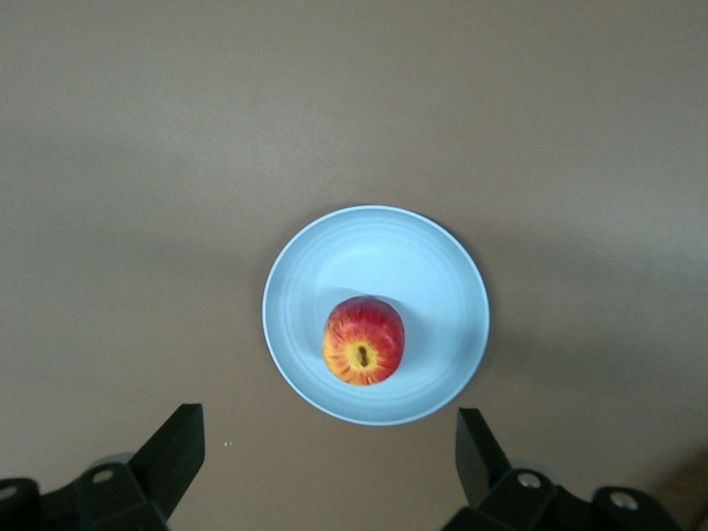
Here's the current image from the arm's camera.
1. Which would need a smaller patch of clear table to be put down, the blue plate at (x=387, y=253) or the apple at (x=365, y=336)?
The apple.
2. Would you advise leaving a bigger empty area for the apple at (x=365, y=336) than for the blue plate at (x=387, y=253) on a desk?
No.
